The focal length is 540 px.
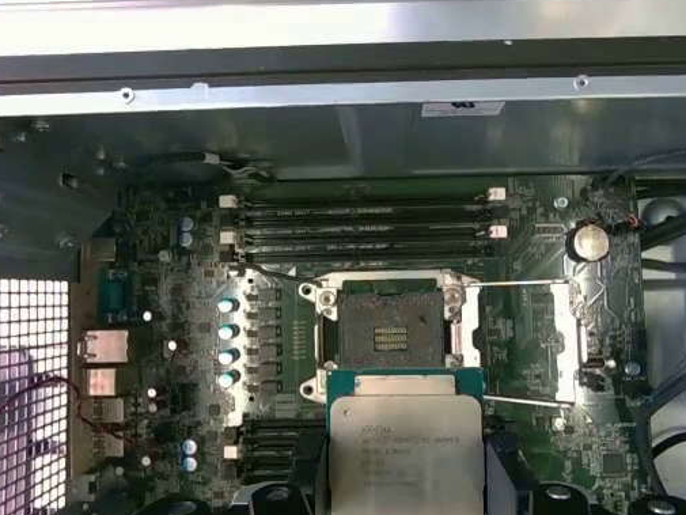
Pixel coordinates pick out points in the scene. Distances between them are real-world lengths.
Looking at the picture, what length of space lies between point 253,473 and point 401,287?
13.1 cm

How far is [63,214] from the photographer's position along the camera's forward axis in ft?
0.783

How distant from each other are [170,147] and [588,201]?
0.226 meters

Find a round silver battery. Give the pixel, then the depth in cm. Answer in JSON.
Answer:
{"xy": [591, 241], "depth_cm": 29.3}

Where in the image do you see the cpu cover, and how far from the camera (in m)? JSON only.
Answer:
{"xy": [572, 321], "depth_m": 0.297}

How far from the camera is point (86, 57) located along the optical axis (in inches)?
6.60

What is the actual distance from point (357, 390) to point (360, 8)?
0.262m

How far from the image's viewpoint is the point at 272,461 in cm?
29.9

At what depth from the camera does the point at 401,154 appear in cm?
26.2

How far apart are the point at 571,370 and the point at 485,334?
0.051 metres

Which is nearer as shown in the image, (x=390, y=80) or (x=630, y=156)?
(x=390, y=80)

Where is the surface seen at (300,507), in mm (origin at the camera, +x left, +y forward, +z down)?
(8, 108, 50)

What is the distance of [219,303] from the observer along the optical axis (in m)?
0.304

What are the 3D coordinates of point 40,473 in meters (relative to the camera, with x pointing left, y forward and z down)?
(0.139, 0.256, 0.100)

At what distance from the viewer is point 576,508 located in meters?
0.103

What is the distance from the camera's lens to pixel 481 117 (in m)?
0.210

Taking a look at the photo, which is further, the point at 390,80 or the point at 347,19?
the point at 347,19

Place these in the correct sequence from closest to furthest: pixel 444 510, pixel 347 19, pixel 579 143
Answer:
pixel 444 510, pixel 579 143, pixel 347 19

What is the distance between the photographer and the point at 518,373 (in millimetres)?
298
